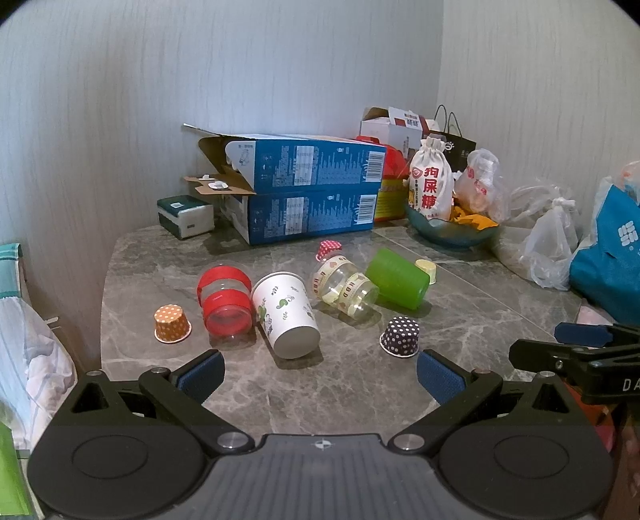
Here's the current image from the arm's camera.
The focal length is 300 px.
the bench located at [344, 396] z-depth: 0.282 m.
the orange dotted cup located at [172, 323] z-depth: 0.316 m.
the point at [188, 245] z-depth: 0.558 m.
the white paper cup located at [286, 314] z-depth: 0.304 m.
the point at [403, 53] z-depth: 0.788 m.
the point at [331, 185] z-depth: 0.589 m.
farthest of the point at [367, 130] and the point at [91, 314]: The point at [367, 130].
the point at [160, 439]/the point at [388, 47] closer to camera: The point at [160, 439].
